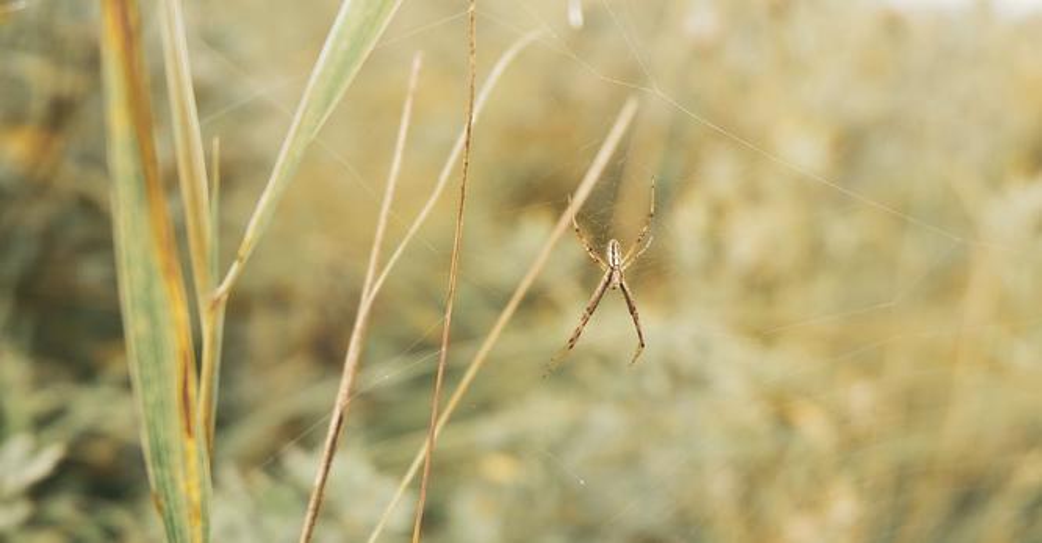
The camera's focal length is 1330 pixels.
Prompt: Camera distance of the spider at [612, 279], in mm? A rough figure will do. Number only.
Response: 286

Prompt: How long is the spider at [612, 279] from one end to the other, in mm? A rough figure will do. Number only.
Response: 46

Prompt: Looking at the spider at [612, 279], how wide is it, in mm? A rough figure will do. Number only.
Response: 17

